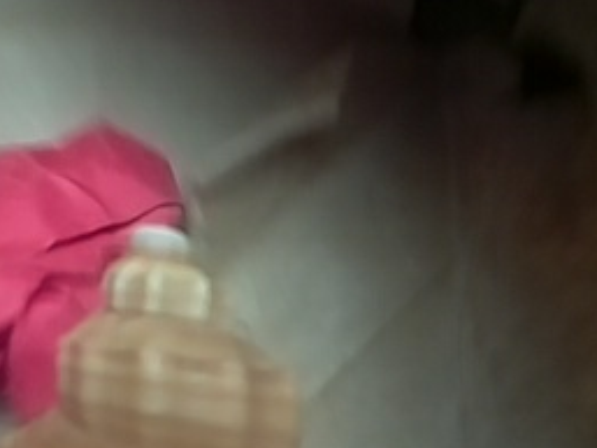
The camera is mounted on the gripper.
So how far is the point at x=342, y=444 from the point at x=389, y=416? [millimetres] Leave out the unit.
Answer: 11
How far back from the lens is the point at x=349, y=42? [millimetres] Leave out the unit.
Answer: 166
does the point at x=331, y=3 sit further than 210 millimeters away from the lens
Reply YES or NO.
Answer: NO
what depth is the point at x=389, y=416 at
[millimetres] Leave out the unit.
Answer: 155
